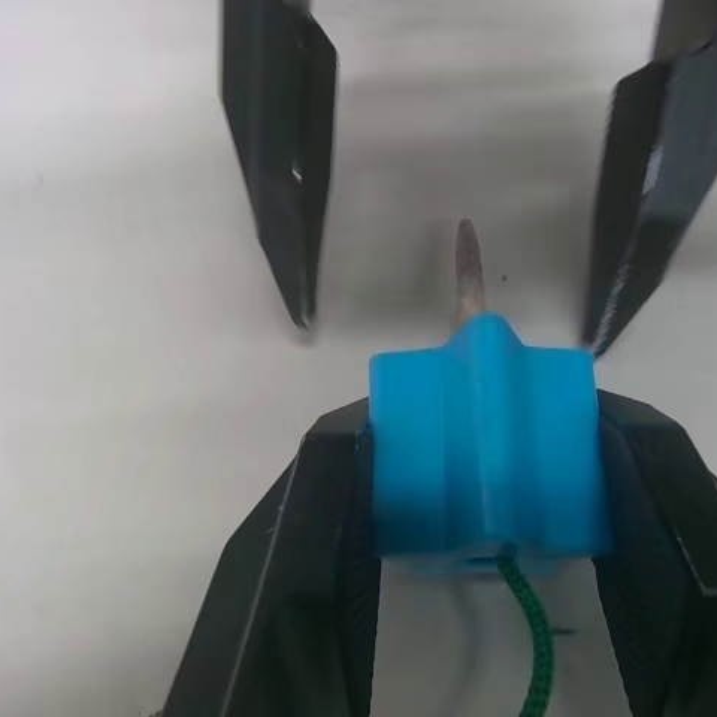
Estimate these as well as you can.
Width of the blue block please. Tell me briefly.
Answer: Roughly 3.0 centimetres.
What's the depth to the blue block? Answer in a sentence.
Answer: The depth is 6.9 centimetres.
